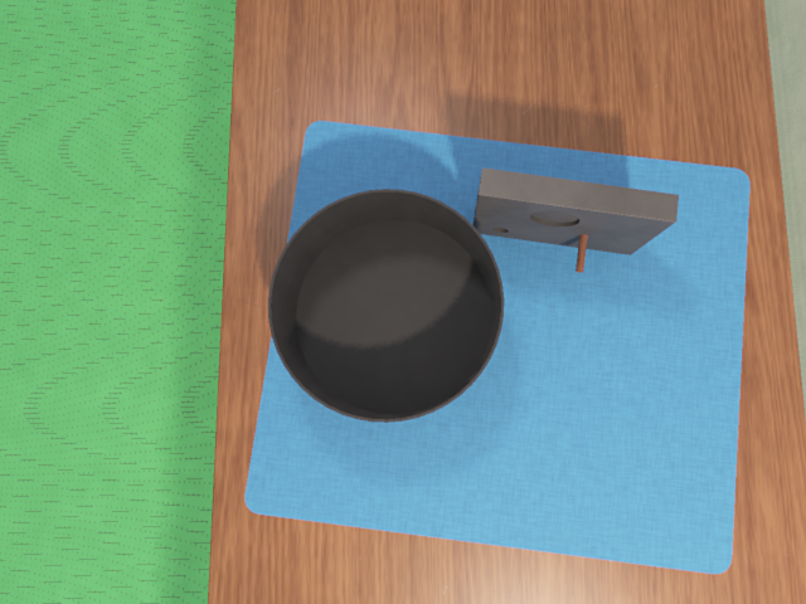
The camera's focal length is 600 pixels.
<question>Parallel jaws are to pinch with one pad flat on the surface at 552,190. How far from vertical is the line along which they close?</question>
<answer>0 degrees</answer>
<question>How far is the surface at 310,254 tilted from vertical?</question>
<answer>1 degree</answer>
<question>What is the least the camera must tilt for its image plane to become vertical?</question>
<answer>81 degrees</answer>
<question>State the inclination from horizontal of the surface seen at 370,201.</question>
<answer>90 degrees</answer>
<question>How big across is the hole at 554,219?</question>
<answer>0.04m</answer>
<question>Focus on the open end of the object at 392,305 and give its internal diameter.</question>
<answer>0.18m</answer>
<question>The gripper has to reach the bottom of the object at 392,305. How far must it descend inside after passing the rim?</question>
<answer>0.08m</answer>
